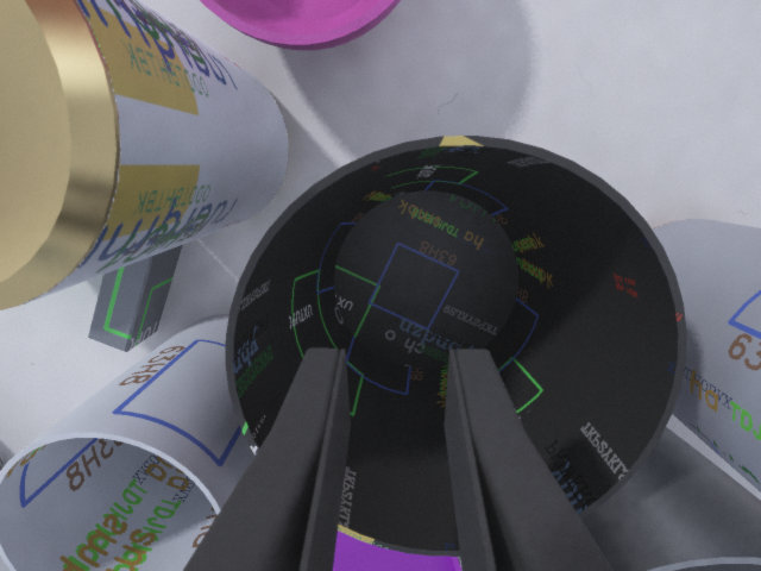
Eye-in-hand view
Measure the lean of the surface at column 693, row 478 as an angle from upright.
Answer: Approximately 3°
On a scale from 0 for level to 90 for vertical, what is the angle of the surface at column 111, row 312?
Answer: Approximately 0°
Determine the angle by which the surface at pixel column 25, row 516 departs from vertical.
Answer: Approximately 0°
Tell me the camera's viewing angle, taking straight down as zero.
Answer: Approximately 16°
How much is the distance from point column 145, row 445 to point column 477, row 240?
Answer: Approximately 5.5 inches
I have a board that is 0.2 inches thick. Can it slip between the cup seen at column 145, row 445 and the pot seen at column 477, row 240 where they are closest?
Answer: Yes
